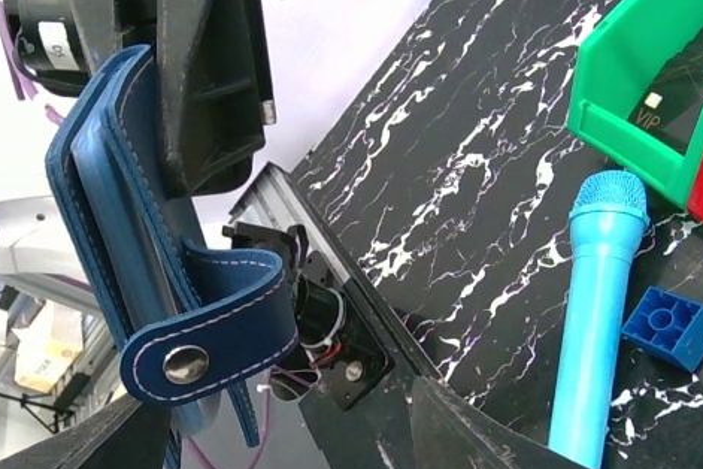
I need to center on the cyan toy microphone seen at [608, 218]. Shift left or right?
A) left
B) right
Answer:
B)
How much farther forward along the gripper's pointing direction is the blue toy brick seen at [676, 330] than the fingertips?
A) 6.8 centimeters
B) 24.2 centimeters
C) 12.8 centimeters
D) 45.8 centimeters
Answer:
C)
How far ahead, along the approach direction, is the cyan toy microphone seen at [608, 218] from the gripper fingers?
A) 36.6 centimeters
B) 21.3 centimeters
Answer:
B)
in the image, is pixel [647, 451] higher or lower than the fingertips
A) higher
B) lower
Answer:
B)
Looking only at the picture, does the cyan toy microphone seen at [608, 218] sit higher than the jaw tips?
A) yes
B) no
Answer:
A)
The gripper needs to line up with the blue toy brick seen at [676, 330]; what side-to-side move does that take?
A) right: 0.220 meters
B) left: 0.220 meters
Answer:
A)
